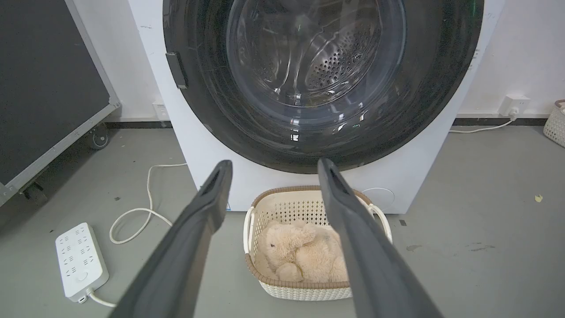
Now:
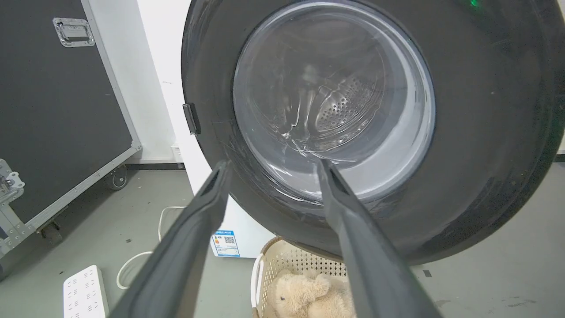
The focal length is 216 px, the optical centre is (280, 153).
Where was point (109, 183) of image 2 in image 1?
[89, 142]
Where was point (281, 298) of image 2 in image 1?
[271, 245]
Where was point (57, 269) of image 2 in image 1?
[47, 227]
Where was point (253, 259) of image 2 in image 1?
[244, 212]
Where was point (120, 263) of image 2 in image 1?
[111, 220]
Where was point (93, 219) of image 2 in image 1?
[77, 178]
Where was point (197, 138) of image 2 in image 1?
[183, 92]
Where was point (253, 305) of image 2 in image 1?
[246, 252]
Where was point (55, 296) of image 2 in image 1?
[48, 253]
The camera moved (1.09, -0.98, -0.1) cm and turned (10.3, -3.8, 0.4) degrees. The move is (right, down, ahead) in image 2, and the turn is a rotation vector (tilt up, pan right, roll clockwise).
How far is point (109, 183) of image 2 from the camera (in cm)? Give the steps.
Same point in image 1: (89, 142)
Lens distortion: too large to triangulate
Depth ≈ 107.1 cm
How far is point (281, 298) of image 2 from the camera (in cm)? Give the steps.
Same point in image 1: (271, 245)
Lens distortion: small
Corrected for the turn = (271, 245) rotated by (-10.3, 3.8, -0.4) degrees = (286, 295)
Parallax in x = 286 - 281 = 5 px, too small to triangulate
Depth ≈ 44.6 cm
